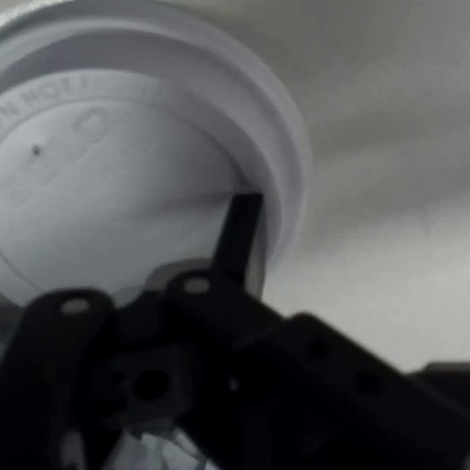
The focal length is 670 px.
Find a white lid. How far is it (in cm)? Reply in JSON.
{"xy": [120, 116], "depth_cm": 14.7}
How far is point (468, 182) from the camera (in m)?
0.17
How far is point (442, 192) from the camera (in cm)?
17.6
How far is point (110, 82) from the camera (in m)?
0.14
